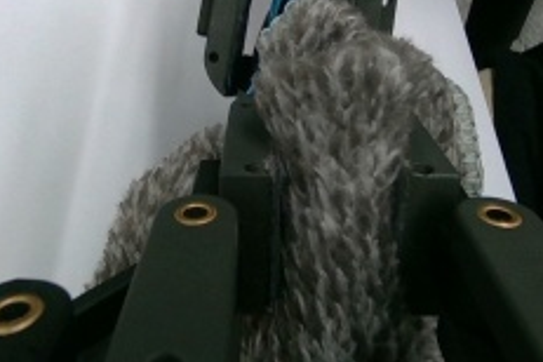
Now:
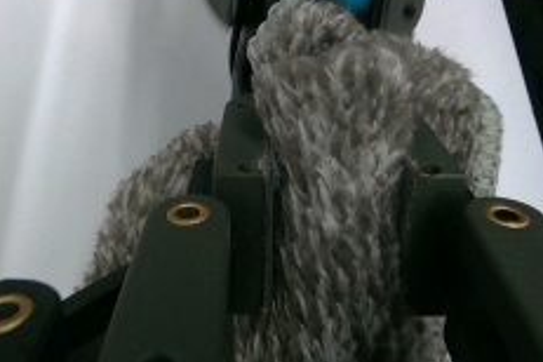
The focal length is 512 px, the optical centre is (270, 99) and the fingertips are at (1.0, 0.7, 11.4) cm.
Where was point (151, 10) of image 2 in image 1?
[171, 86]
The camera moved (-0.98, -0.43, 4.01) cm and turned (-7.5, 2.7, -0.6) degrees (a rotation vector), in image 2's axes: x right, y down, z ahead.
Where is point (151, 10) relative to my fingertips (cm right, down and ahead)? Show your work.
In image 1: (171, 86)
Lens distortion: small
Corrected for the turn = (171, 86) rotated by (7.5, -2.7, 0.6) degrees = (145, 17)
Disparity in y = 17 - 10 = 7 px, too small to triangulate
Depth ≈ 22.4 cm
Right of the camera = (x - centre x) · depth / focal length = (151 - 270) · 22.4 / 512 = -5.2 cm
Down from the camera = (y - centre y) · depth / focal length = (10 - 99) · 22.4 / 512 = -3.9 cm
Offset = (right, down, depth) - fingertips = (-5.2, -3.9, 22.4) - (1.0, 0.7, 11.4) = (-6.2, -4.6, 11.0) cm
Between the fingers? no
